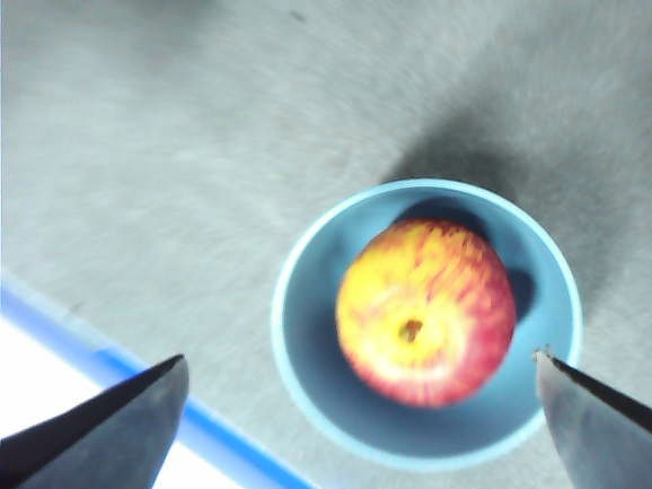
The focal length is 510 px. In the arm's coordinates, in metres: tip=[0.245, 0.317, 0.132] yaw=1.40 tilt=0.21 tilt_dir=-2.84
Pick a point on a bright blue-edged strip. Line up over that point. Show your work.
Bright blue-edged strip: pixel (237, 450)
Spot straight below the gripper: (384, 308)
Error right in the picture: about -0.087 m
Error up in the picture: about -0.105 m
Picture right, in the arm's axes = (cos(yaw), sin(yaw)) = (cos(1.40), sin(1.40)) = (0.170, 0.985)
Picture up, in the arm's axes = (-sin(yaw), cos(yaw)) = (-0.985, 0.170)
Move = error right * picture right + error up * picture up = -0.087 * (0.170, 0.985) + (-0.105) * (-0.985, 0.170) = (0.089, -0.104) m
Target = tip + move = (0.245, 0.317) + (0.089, -0.104) = (0.334, 0.213) m
Distance to move = sqrt(0.089^2 + (-0.104)^2) = 0.137 m
Lined up before moving (within 0.02 m)? 0.137 >= 0.02, so no
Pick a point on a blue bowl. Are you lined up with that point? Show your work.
Blue bowl: pixel (301, 347)
Spot straight below the gripper: (384, 308)
Error right in the picture: about -0.037 m
Error up in the picture: about -0.024 m
Picture right, in the arm's axes = (cos(yaw), sin(yaw)) = (cos(1.40), sin(1.40)) = (0.170, 0.985)
Picture up, in the arm's axes = (-sin(yaw), cos(yaw)) = (-0.985, 0.170)
Move = error right * picture right + error up * picture up = -0.037 * (0.170, 0.985) + (-0.024) * (-0.985, 0.170) = (0.017, -0.041) m
Target = tip + move = (0.245, 0.317) + (0.017, -0.041) = (0.262, 0.276) m
Distance to move = sqrt(0.017^2 + (-0.041)^2) = 0.044 m
Lined up (within 0.02 m)? 0.044 >= 0.02, so no
